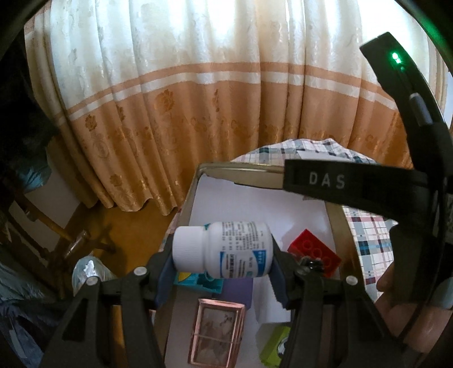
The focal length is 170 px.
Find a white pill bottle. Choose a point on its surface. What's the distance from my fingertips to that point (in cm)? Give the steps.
Where the fingertips would meet: at (221, 238), depth ≈ 13.1 cm
White pill bottle: at (226, 249), depth ≈ 8.7 cm
Forward = object depth - fingertip depth = 8.7 - 13.1 = -4.4 cm
Right of the fingertips ≈ 0.3 cm
Down from the fingertips ≈ -0.6 cm
Straight-line distance = sqrt(forward^2 + right^2 + down^2) = sqrt((-4.4)^2 + 0.3^2 + (-0.6)^2) = 4.5 cm
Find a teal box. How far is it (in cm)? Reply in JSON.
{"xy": [198, 282], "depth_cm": 13.0}
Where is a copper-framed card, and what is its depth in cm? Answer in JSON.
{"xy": [217, 330], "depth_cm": 11.3}
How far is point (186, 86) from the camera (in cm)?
51.3
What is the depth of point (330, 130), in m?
0.46
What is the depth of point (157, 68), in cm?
41.8
